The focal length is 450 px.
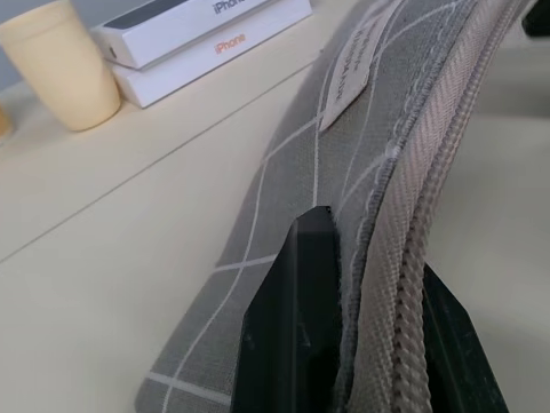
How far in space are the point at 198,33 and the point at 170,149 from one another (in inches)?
4.61

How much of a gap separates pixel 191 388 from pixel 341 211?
0.241 ft

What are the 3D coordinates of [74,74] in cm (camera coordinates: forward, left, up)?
(34.4, 15.2, 10.0)

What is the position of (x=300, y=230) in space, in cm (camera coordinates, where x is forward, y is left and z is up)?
(7.6, -0.4, -0.4)

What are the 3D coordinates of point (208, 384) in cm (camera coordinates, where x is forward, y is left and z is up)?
(12.1, 1.7, -4.7)

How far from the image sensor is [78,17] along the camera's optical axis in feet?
1.125

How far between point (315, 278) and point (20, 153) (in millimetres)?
378

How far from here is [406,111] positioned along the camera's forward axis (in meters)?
0.078

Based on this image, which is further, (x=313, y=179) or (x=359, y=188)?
(x=313, y=179)

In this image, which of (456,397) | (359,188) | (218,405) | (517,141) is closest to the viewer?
(456,397)

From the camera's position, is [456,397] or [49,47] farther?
[49,47]

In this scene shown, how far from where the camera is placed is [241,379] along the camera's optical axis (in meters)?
0.062

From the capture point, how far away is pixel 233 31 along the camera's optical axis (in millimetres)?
369

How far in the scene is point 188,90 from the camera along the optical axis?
36.0 cm

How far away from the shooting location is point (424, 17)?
100 mm

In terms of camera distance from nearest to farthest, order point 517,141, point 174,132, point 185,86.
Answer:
point 517,141 < point 174,132 < point 185,86

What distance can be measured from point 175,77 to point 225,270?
243mm

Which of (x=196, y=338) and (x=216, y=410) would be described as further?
(x=196, y=338)

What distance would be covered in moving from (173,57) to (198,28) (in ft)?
0.100

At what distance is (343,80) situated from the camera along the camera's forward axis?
131 millimetres

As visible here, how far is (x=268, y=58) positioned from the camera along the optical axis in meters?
0.354

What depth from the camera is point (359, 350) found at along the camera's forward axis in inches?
2.43

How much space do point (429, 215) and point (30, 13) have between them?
374mm
